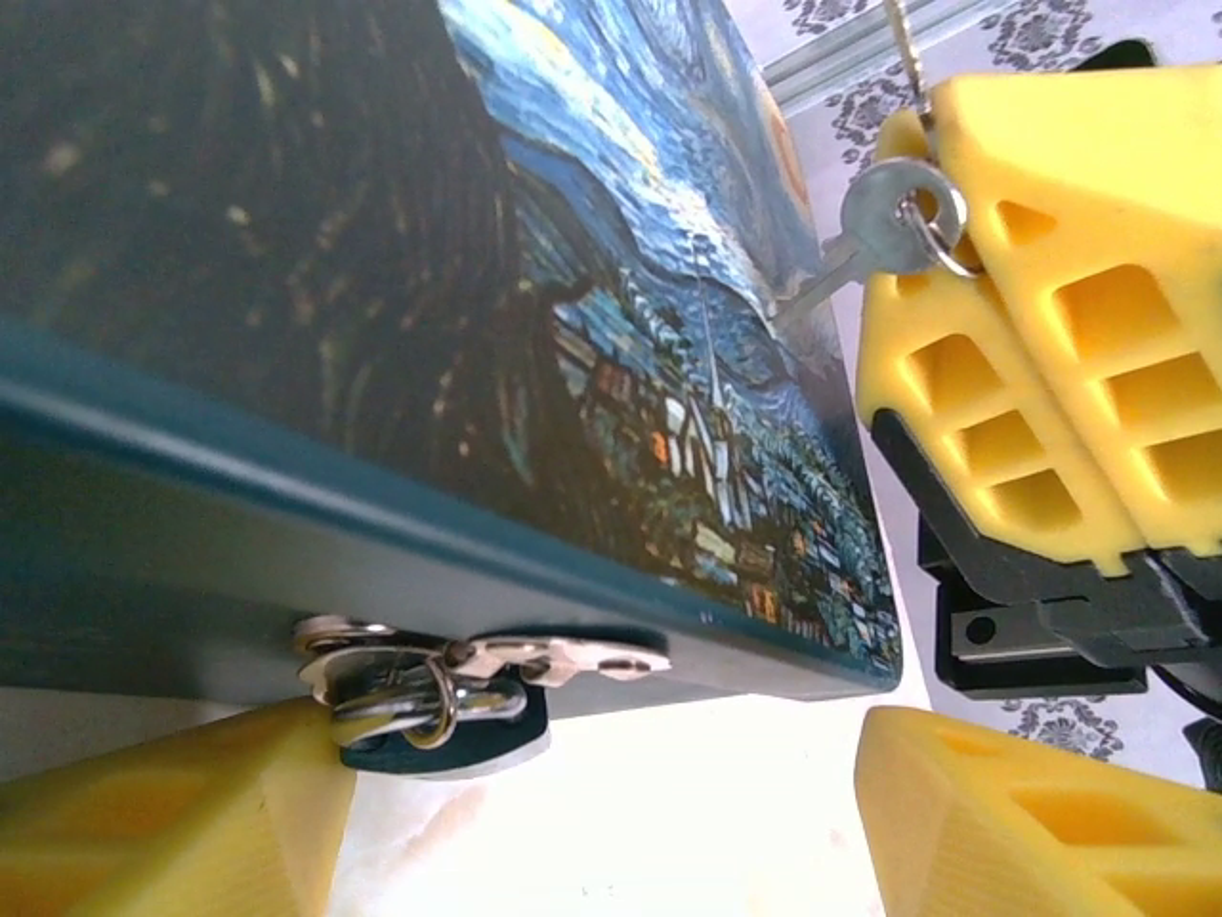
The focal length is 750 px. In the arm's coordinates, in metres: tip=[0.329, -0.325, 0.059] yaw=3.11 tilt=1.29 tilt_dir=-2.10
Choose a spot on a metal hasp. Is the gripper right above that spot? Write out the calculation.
Metal hasp: at (554, 661)
Where the gripper would land: (604, 739)
Gap right in the image ≈ -0.031 m
Gap up in the image ≈ 0.000 m
Image right, in the arm's axes = (cos(yaw), sin(yaw)) = (cos(3.11), sin(3.11)) = (-1.000, 0.032)
Image up, in the arm's axes = (-sin(yaw), cos(yaw)) = (-0.032, -1.000)
Move = gap right × image right + gap up × image up = -0.031 × (-1.000, 0.032) + 0.000 × (-0.032, -1.000) = (0.031, -0.001) m
Target = tip + move = (0.329, -0.325) + (0.031, -0.001) = (0.360, -0.326) m
Length of the move = √(0.031² + (-0.001)²) = 0.031 m
Lined up (within 0.02 m)? 0.031 ≥ 0.02, so no
